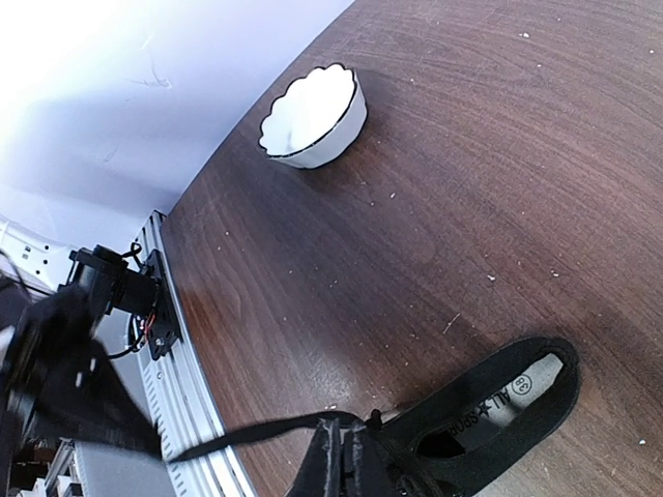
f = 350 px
left shift needed to align gripper with the white scalloped bowl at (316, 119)?
Answer: yes
Work out whether, in its camera frame, the gripper shifts up or down to point straight at the white scalloped bowl.
Answer: Needs to go up.
Depth to the white scalloped bowl, please. Answer in cm.
Answer: About 42.0 centimeters from the camera.
